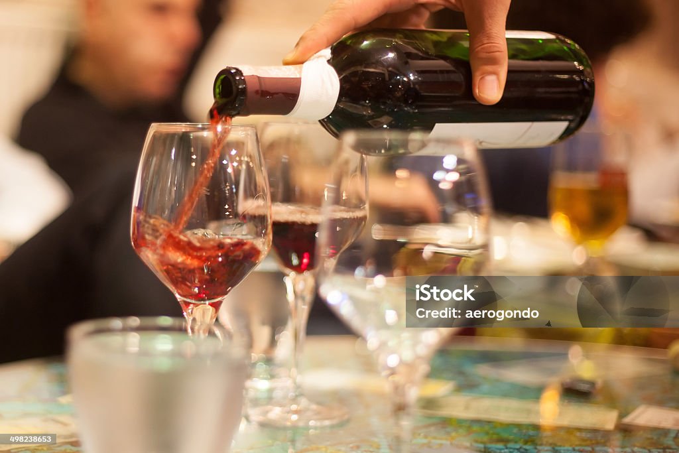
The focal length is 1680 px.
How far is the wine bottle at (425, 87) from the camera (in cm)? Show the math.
Edge pixels: (213, 82), (593, 92)
Physical size ~ 25.6 cm
Size in the image = sqrt((593 - 213)**2 + (92 - 82)**2) = 380 px
Depth = focal length * physical size / size in the image = 1680 * 25.6 / 380 = 113.2 cm
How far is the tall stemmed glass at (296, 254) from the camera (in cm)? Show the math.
Edge pixels: (298, 122), (296, 426)
Physical size ~ 19.9 cm
Size in the image = sqrt((298 - 296)**2 + (426 - 122)**2) = 304 px
Depth = focal length * physical size / size in the image = 1680 * 19.9 / 304 = 110.0 cm
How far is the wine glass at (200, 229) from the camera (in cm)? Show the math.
Edge pixels: (200, 124), (201, 335)
Physical size ~ 12.4 cm
Size in the image = sqrt((201 - 200)**2 + (335 - 124)**2) = 211 px
Depth = focal length * physical size / size in the image = 1680 * 12.4 / 211 = 98.7 cm
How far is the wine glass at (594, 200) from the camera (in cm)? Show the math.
Edge pixels: (590, 127), (590, 273)
Physical size ~ 13.2 cm
Size in the image = 273 - 127 = 146 px
Depth = focal length * physical size / size in the image = 1680 * 13.2 / 146 = 151.9 cm
